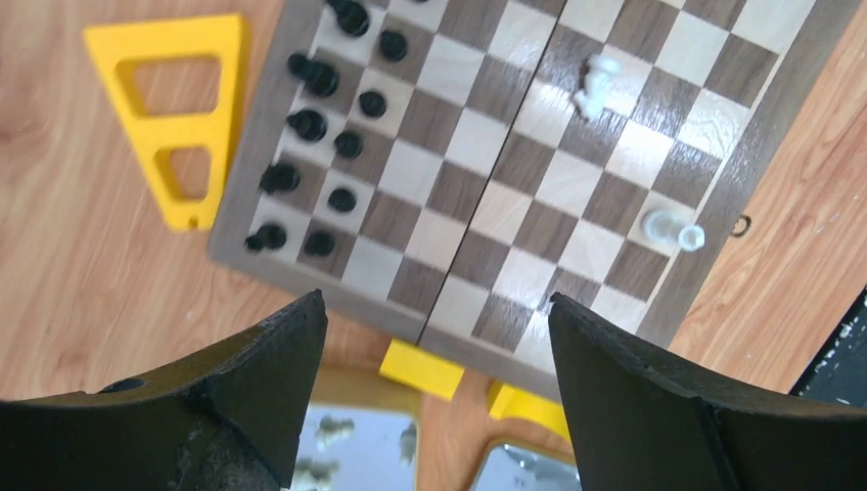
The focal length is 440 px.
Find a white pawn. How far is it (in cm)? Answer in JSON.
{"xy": [603, 65], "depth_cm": 24.1}
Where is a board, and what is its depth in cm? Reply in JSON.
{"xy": [507, 189], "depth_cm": 25.7}
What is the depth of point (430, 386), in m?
0.284
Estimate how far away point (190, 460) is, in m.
0.068
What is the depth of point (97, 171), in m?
0.291
